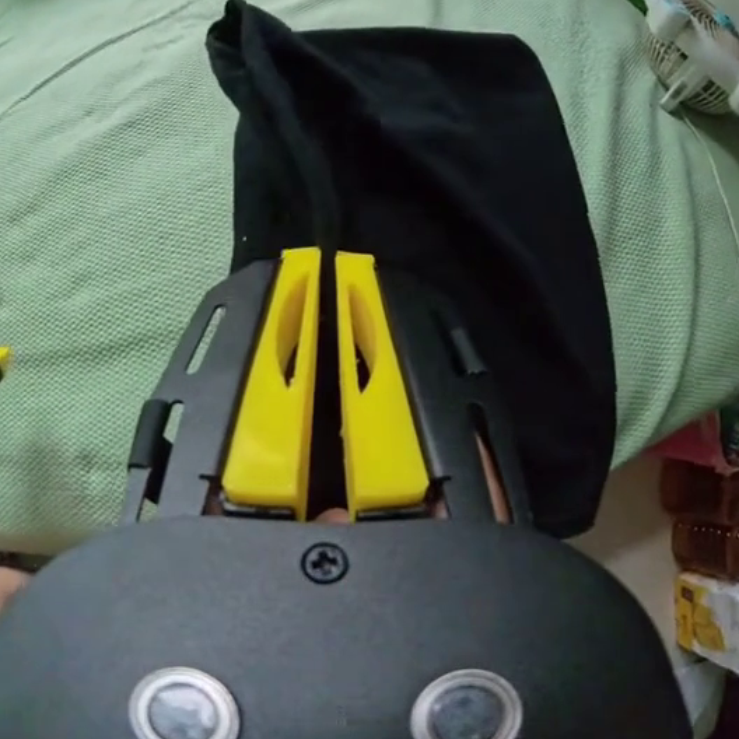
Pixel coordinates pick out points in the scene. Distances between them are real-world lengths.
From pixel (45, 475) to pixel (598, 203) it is 70 centimetres.
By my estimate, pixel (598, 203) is 39 centimetres from the camera.
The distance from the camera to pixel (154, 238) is 37 centimetres.
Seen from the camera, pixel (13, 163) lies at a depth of 35 centimetres.
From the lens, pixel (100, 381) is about 35 centimetres away.
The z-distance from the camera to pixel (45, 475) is 34 centimetres.
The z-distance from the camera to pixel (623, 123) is 40 centimetres.
